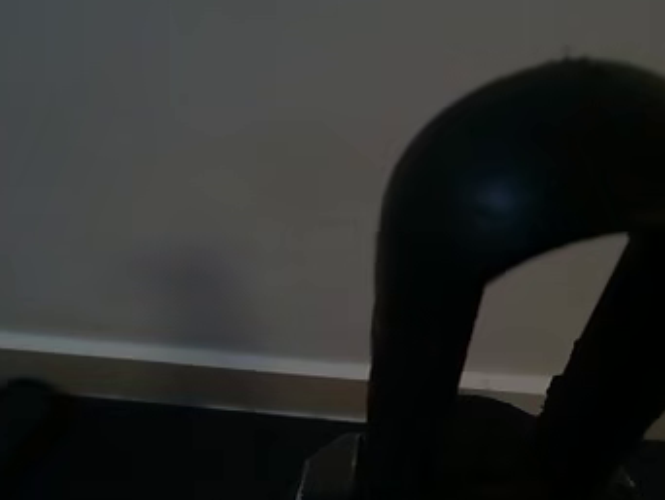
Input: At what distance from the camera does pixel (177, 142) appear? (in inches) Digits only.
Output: 19.7
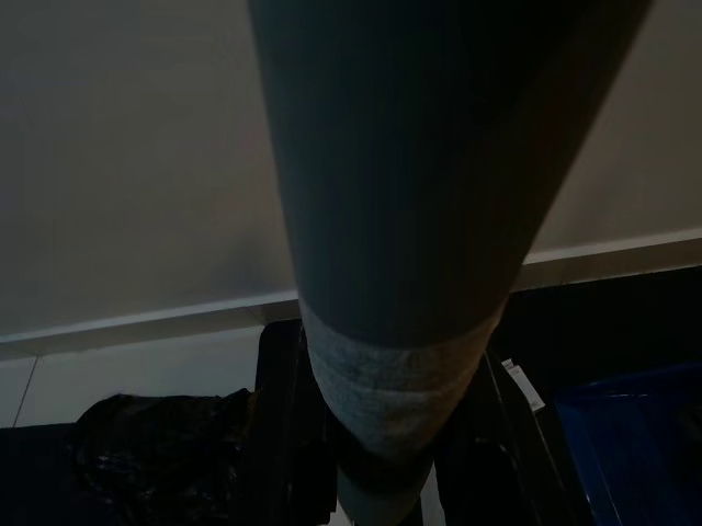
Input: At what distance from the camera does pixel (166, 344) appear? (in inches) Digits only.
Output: 34.6
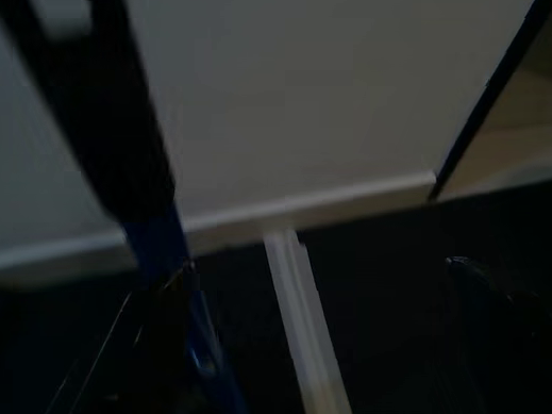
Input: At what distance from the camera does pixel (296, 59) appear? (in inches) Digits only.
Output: 19.3
